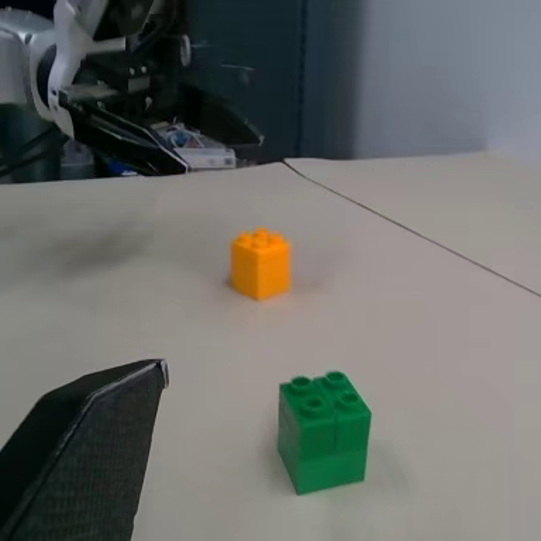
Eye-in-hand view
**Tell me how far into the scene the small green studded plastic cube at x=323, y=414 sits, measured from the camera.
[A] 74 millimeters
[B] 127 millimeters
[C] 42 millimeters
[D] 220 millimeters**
D

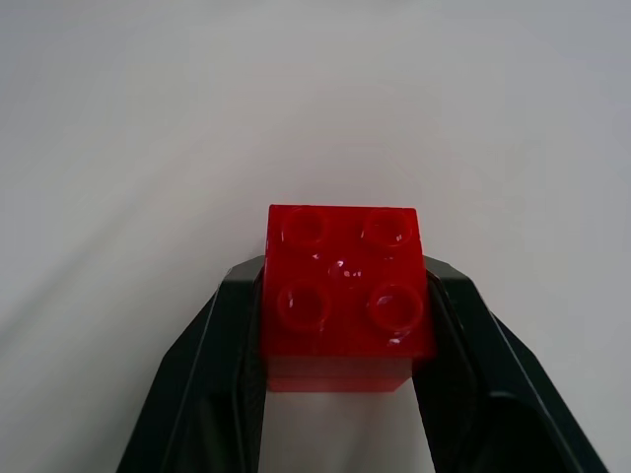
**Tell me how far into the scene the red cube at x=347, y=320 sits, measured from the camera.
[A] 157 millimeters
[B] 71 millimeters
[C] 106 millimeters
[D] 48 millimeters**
B

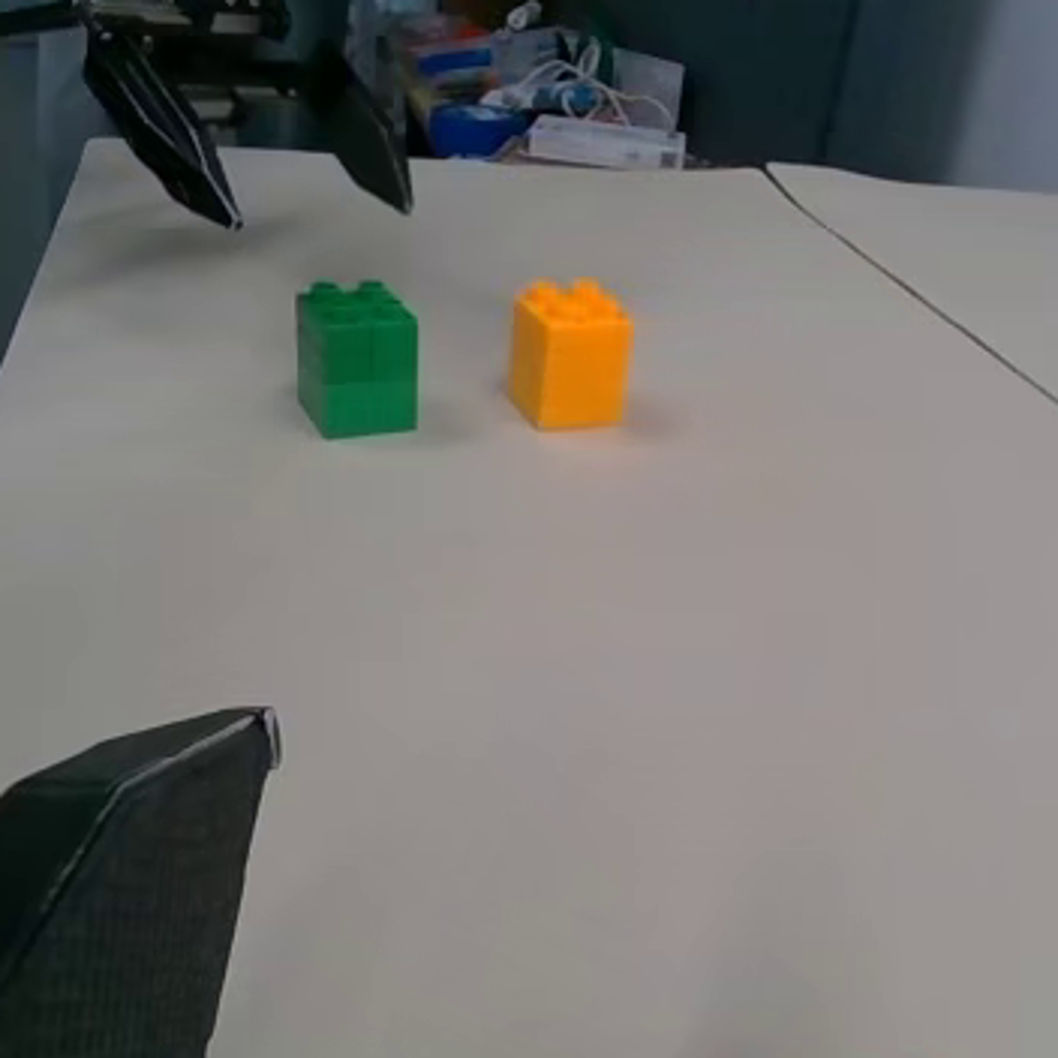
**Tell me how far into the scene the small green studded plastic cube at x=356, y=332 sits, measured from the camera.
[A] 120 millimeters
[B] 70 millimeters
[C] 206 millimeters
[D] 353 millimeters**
D

